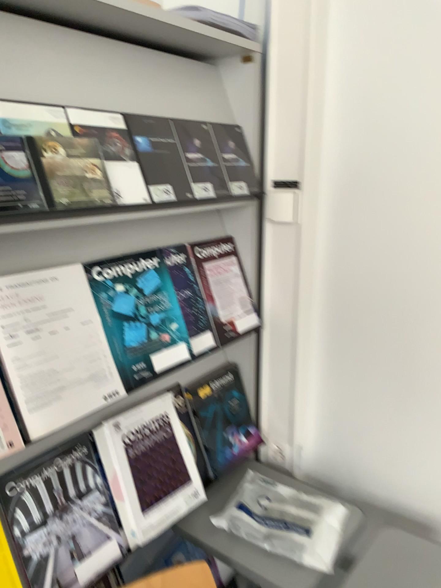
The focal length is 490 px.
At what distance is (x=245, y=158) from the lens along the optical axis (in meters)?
1.26

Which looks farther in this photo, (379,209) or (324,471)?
(324,471)

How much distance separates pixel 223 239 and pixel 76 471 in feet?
2.20

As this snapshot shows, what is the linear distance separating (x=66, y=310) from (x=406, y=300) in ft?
2.64

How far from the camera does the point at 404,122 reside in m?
1.13

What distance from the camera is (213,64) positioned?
4.09 feet

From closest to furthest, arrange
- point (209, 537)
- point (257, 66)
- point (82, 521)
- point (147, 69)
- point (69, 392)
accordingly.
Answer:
point (69, 392) → point (82, 521) → point (147, 69) → point (209, 537) → point (257, 66)

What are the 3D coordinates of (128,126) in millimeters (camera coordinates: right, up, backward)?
(-183, 324, -979)

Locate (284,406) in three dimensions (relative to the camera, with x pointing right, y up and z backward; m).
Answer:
(0.20, -0.36, -1.47)

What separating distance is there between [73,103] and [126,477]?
78 centimetres

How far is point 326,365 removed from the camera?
138 centimetres

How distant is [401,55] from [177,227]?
25.7 inches

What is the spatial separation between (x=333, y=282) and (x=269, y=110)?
0.51 metres

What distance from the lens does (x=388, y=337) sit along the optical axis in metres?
1.26

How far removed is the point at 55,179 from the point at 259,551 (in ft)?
3.02

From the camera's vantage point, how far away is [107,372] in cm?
94

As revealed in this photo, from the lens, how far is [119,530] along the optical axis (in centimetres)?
105

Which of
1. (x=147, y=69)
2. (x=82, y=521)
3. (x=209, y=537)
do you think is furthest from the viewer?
(x=209, y=537)

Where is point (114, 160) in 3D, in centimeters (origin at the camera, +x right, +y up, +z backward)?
(-20, 24, -91)

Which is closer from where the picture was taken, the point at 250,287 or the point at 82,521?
the point at 82,521

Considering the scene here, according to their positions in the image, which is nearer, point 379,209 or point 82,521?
point 82,521

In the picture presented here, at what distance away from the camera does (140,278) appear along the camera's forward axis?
1.06m

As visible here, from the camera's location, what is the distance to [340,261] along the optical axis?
4.28 ft
